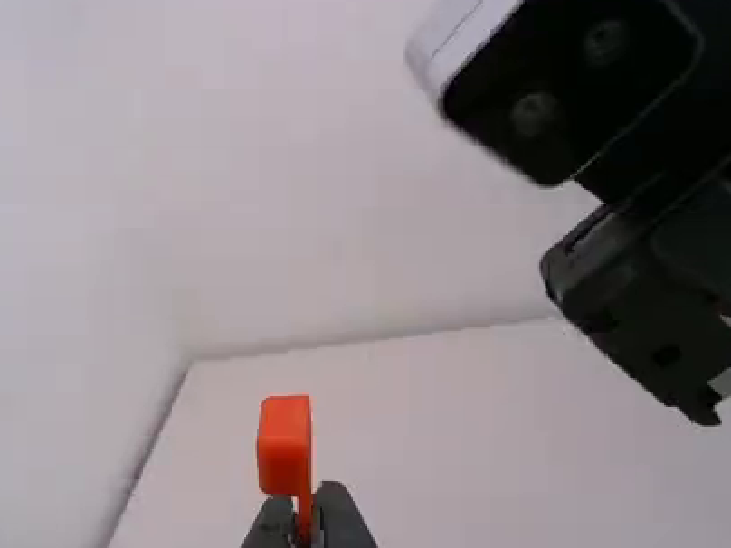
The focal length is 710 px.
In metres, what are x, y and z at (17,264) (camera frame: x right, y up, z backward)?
(-0.323, 0.008, -0.627)

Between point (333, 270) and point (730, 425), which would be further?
point (333, 270)

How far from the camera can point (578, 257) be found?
17.5 cm

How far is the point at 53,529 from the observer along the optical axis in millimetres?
609

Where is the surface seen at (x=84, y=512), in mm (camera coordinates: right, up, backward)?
(-274, -233, -666)

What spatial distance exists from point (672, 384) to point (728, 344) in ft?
0.05

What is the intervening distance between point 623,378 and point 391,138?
15.17 inches

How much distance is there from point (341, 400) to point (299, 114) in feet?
1.16

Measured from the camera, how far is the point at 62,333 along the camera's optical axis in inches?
26.94

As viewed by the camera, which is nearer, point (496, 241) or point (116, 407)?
point (116, 407)

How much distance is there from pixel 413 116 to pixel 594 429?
0.41m

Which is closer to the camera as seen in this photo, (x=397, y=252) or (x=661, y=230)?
(x=661, y=230)

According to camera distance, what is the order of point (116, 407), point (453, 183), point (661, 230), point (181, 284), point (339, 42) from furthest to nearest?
1. point (181, 284)
2. point (453, 183)
3. point (339, 42)
4. point (116, 407)
5. point (661, 230)

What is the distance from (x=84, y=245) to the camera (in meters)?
0.76

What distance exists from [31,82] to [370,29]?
1.248 ft

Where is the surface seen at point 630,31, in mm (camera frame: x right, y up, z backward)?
(49, 45, -134)

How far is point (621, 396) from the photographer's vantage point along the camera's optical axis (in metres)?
0.79

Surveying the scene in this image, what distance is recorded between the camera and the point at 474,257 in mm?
931

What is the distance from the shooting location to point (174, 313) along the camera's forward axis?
0.98 metres

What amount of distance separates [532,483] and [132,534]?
0.39 meters

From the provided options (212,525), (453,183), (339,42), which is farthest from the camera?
(453,183)

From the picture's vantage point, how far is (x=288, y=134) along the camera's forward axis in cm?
87.4

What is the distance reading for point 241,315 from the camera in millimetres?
982
